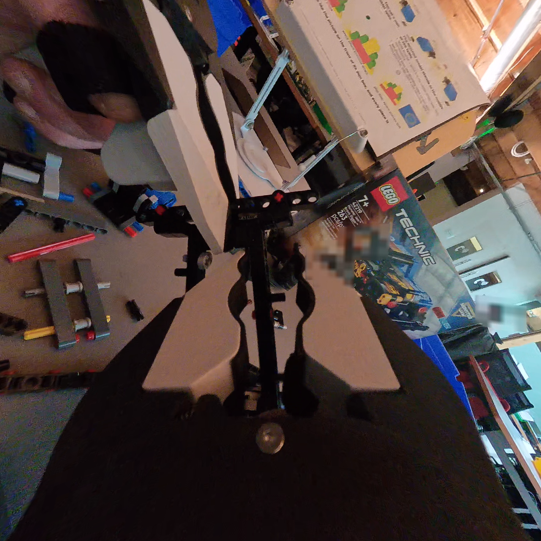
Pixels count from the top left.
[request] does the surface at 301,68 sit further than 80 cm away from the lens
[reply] nope
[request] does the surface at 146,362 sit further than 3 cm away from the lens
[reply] yep
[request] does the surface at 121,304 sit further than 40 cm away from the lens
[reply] nope
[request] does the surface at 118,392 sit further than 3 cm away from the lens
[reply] yep
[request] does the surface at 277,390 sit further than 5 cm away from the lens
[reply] yep
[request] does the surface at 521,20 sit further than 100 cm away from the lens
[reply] yep
